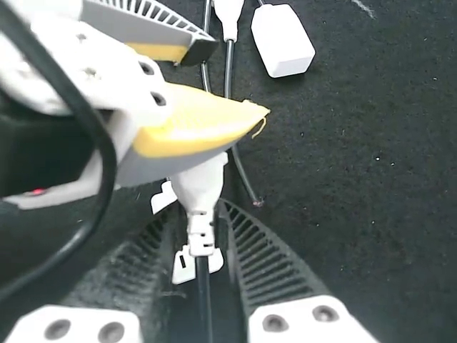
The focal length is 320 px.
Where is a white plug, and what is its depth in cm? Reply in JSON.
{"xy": [286, 49], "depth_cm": 21.6}
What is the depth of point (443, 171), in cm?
22.6
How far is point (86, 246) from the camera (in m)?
0.18
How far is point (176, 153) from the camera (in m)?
0.09
